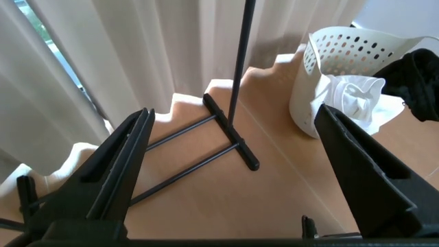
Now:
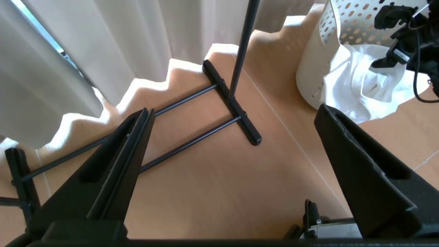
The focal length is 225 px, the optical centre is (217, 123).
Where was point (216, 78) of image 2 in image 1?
[215, 109]
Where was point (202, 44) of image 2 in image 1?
[202, 78]
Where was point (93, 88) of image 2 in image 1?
[104, 120]
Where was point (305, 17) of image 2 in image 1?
[294, 55]
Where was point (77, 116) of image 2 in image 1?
[86, 145]
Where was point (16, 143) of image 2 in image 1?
[28, 170]
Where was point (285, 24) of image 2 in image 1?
[276, 61]
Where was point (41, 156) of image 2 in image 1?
[49, 184]
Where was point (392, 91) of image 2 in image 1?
[371, 112]
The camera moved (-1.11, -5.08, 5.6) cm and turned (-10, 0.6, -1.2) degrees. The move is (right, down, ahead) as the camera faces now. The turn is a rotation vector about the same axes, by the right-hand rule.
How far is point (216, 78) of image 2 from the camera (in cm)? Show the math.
In image 1: (215, 109)
Lens distortion: small
Corrected for the turn = (215, 109) rotated by (10, -0.6, 1.2) degrees = (213, 69)
Disparity in y = 69 − 78 = -9 px, too small to triangulate
Depth ≈ 91.4 cm
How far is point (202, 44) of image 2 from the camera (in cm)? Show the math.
In image 1: (202, 78)
Lens distortion: small
Corrected for the turn = (202, 78) rotated by (10, -0.6, 1.2) degrees = (200, 35)
Disparity in y = 35 − 44 = -9 px, too small to triangulate
Depth ≈ 83.6 cm
